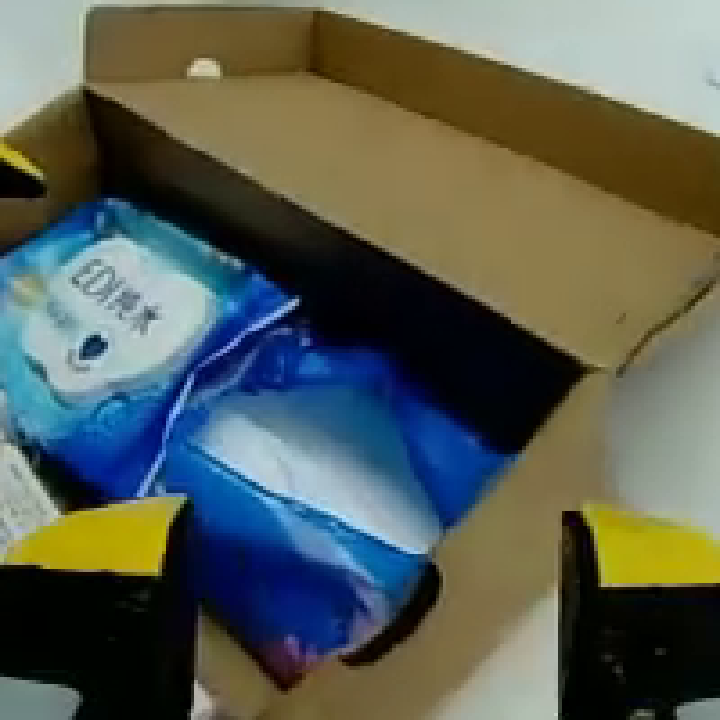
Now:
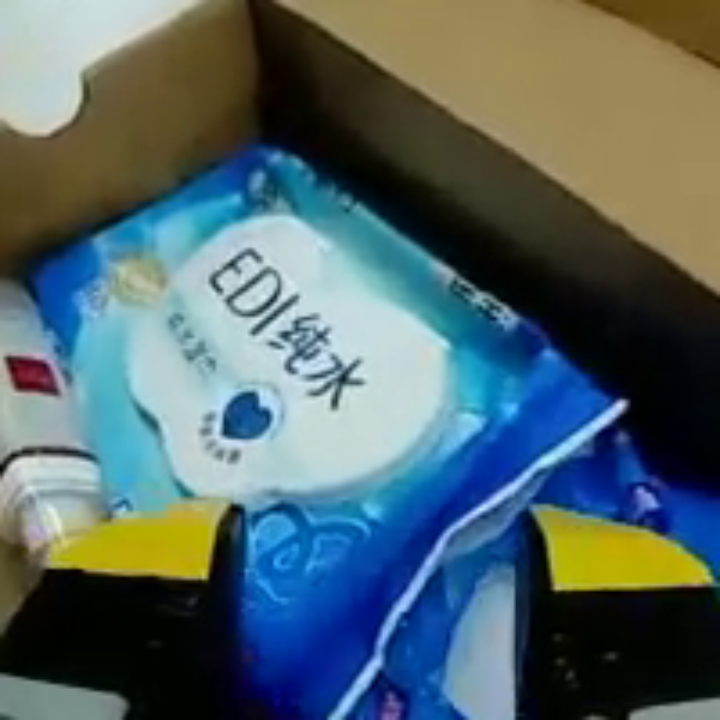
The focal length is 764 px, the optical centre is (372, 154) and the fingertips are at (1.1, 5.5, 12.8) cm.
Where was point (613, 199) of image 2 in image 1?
[324, 206]
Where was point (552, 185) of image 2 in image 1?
[285, 201]
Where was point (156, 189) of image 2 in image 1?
[33, 228]
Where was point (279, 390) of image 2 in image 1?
[112, 330]
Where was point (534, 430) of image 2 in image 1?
[246, 319]
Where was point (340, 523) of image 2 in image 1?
[148, 396]
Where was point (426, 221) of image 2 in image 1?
[205, 224]
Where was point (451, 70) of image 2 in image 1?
[226, 135]
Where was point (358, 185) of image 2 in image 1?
[164, 210]
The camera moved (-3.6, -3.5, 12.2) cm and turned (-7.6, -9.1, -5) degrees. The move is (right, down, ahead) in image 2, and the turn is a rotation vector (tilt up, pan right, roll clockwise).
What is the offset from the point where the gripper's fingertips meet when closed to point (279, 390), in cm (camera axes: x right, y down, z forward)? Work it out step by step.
Match in image 1: (112, 330)
Lens distortion: noticeable, but triangulation still works here
With the camera's turn undone = (112, 330) rotated by (7.6, 9.1, 5) degrees = (236, 204)
Disparity in y = 204 - 390 = -186 px
Pixels from centre = 204 - 154 = 50 px
Depth = (focal length * move down - pixels from centre * move ahead) / disparity = (764 * (-3.5) - 50 * 12.2) / (-186) = (-2674 - 610) / (-186) = -3284 / (-186) = 17.7 cm
Right of the camera: about -2.2 cm
Down from the camera: about 5.7 cm
From the fingertips = (right, down, depth) - fingertips = (-2.2, 5.7, 17.7) - (1.1, 5.5, 12.8) = (-3.3, 0.2, 4.9) cm
Between the fingers? no
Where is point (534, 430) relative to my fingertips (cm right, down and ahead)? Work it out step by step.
Match in image 1: (246, 319)
Lens distortion: noticeable, but triangulation still works here
With the camera's turn undone = (246, 319) rotated by (7.6, 9.1, 5) degrees = (361, 208)
Disparity in y = 208 - 430 = -222 px
Pixels from centre = 208 - 154 = 54 px
Depth = (focal length * move down - pixels from centre * move ahead) / disparity = (764 * (-3.5) - 54 * 12.2) / (-222) = (-2674 - 658.8) / (-222) = -3332.8 / (-222) = 15.0 cm
Right of the camera: about 3.4 cm
Down from the camera: about 5.8 cm
From the fingertips = (right, down, depth) - fingertips = (3.4, 5.8, 15.0) - (1.1, 5.5, 12.8) = (2.3, 0.3, 2.2) cm
Between the fingers? no
